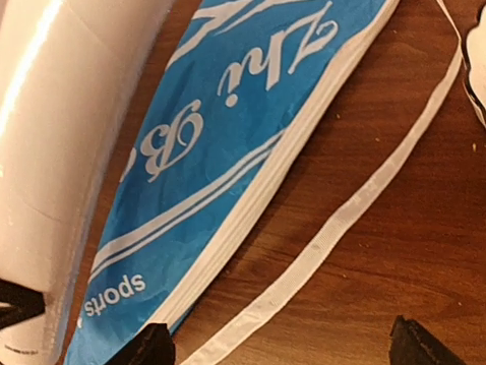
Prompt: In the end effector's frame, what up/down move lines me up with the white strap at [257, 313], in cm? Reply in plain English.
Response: The up/down offset of the white strap at [257, 313] from the tool axis, in gripper coordinates, is 11.7 centimetres down.

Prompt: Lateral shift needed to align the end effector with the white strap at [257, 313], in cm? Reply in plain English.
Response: The left/right displacement of the white strap at [257, 313] relative to the tool tip is 1.5 centimetres to the left.

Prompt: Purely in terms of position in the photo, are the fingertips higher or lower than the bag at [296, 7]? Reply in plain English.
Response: In the photo, the fingertips appear lower than the bag at [296, 7].

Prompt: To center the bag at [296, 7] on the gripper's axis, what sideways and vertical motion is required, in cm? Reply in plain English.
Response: The alignment correction needed for the bag at [296, 7] in the gripper frame is 1.6 centimetres to the right and 9.5 centimetres up.

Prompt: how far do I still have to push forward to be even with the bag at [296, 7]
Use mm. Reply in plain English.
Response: Counting only the direction the gripper points, the bag at [296, 7] is ahead of the jaw tips by 259 millimetres.

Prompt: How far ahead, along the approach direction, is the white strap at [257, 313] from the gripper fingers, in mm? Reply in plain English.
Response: Counting only the direction the gripper points, the white strap at [257, 313] is ahead of the jaw tips by 113 millimetres.

